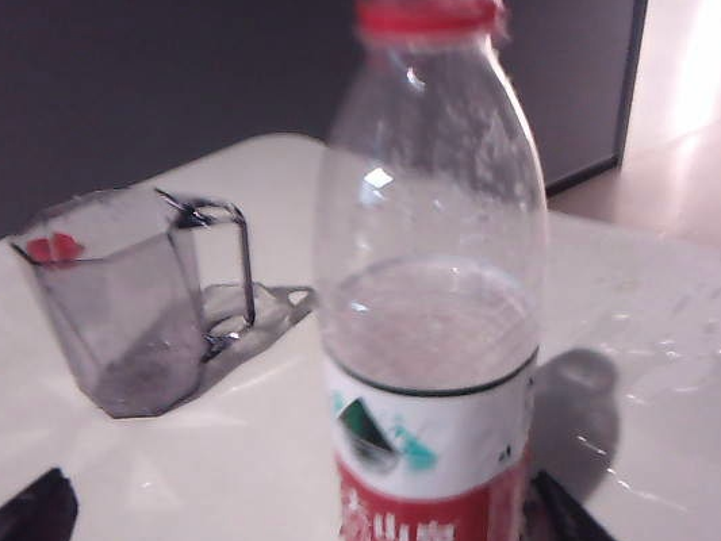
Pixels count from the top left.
The real-world distance between the spot at pixel <66, 515> and the spot at pixel <45, 265> is approximately 20.1 cm.
By my estimate, the spot at pixel <545, 405> is 32.1 cm from the camera.
Seen from the camera, the spot at pixel <66, 515> lies at a depth of 9.5 cm.
